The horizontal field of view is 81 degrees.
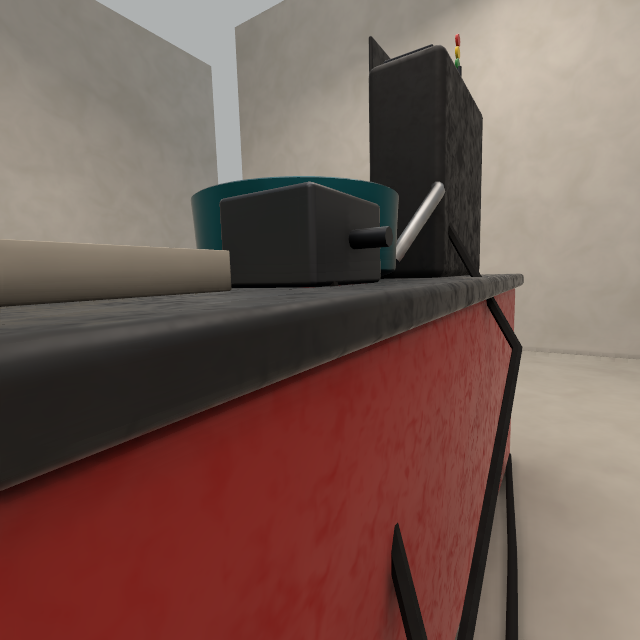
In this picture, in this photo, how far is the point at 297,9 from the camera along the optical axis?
4542 millimetres

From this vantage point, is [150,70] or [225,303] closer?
[225,303]

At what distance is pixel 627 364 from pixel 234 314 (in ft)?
12.429

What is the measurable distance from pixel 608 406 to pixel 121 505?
262.9 centimetres

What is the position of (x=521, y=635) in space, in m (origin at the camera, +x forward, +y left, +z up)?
(0.804, -0.436, -0.683)

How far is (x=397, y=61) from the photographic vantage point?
3.300 ft

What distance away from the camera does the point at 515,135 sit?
3450 millimetres

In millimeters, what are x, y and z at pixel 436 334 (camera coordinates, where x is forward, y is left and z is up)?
(577, -181, -23)

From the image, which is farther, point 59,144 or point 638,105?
point 59,144

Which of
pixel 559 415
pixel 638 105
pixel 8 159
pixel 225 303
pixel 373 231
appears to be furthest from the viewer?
pixel 8 159

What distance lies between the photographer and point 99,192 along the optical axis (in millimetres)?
4670

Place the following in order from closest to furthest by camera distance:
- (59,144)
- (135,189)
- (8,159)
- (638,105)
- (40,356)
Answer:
(40,356)
(638,105)
(8,159)
(59,144)
(135,189)

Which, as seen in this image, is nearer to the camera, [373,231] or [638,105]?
[373,231]

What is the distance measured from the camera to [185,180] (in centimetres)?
570.7

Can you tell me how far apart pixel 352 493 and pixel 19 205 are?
16.672 ft

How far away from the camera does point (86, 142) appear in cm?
452.1

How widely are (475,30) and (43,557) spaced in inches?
184.85

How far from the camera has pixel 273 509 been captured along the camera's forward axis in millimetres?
259

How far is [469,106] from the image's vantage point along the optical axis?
1.188 meters

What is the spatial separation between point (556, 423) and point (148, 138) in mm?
5753

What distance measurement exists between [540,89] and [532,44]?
403 mm

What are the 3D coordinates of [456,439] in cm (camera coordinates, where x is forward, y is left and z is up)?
(72.1, -26.5, -23.2)

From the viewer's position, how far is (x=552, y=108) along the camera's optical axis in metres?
3.275
